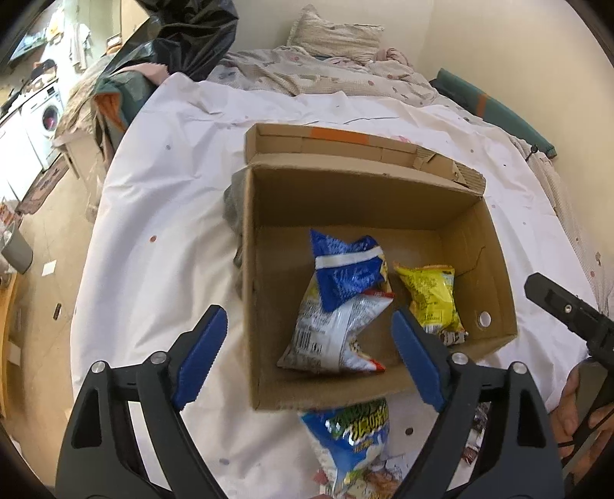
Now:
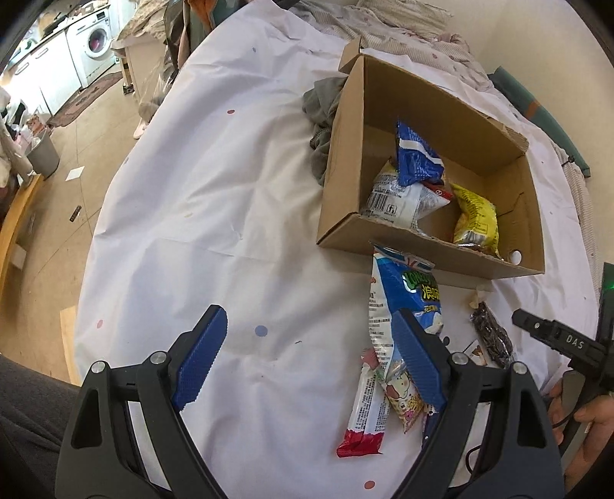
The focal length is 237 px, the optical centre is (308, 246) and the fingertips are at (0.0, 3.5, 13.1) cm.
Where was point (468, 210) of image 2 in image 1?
[418, 299]
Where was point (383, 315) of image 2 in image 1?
[321, 450]
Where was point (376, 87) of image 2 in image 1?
[282, 190]
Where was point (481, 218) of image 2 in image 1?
[433, 306]
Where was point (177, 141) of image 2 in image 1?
[111, 286]
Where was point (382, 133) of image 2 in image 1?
[308, 231]
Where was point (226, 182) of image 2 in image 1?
[164, 326]
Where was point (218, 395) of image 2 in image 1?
out of view
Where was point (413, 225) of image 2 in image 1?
[341, 362]
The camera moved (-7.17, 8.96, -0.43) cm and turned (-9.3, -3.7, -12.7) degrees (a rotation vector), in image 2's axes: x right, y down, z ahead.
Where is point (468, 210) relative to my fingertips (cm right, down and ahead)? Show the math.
In image 1: (418, 299)
Lens distortion: too large to triangulate
Estimated depth ~ 23.5 cm
Right of the camera ~ 19.3 cm
Down from the camera ~ -4.2 cm
Offset = (right, down, depth) - fingertips = (19.3, -4.2, 23.5) - (0.0, 3.5, 13.1) = (19.3, -7.7, 10.4) cm
Would closing now pinch that exact spot? no
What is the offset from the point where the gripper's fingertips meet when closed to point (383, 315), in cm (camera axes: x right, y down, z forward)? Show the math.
In image 1: (321, 450)
Lens distortion: too large to triangulate
Estimated depth ~ 17.0 cm
Right of the camera ~ 5.8 cm
Down from the camera ~ 5.3 cm
Offset = (right, down, depth) - fingertips = (5.8, 5.3, 17.0) - (0.0, 3.5, 13.1) = (5.8, 1.8, 3.9) cm
Would closing now pinch that exact spot? no
